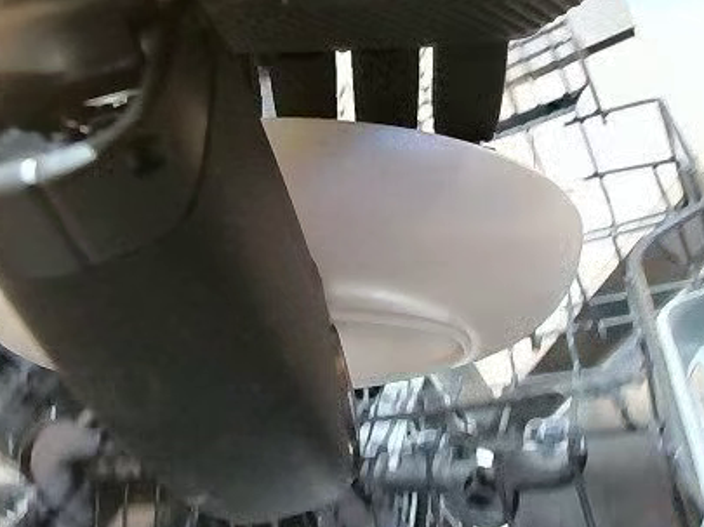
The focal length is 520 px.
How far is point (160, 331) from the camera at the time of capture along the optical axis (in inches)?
2.16

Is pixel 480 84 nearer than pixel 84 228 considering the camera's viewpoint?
No

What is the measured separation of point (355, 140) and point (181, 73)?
5.1 cm

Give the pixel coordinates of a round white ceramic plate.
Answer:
(451, 251)

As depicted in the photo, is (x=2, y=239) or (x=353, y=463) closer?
(x=2, y=239)

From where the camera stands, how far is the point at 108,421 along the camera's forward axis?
6.6cm

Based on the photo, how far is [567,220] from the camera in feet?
0.354

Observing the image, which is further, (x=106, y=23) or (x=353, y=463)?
(x=353, y=463)

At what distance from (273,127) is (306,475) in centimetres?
5.9

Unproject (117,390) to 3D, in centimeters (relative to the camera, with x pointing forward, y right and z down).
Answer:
(6.0, -2.7, 1.5)

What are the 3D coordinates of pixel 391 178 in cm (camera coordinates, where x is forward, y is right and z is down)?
(9.5, 0.7, -1.5)

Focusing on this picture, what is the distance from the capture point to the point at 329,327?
8.0 centimetres

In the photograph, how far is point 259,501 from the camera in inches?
3.03

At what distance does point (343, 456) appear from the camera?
0.084 meters

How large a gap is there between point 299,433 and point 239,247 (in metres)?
0.030

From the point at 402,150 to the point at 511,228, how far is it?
0.026 metres

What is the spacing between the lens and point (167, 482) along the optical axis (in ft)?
0.246

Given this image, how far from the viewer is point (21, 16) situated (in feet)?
0.156
